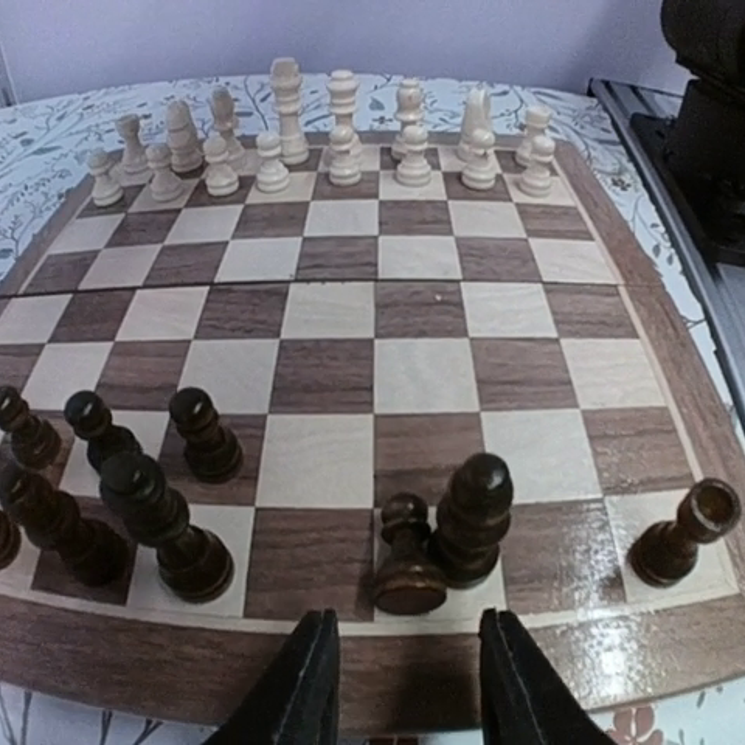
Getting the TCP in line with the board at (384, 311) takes 0.9cm to the left and 2.7cm up.
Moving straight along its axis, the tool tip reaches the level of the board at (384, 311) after 10.5cm.
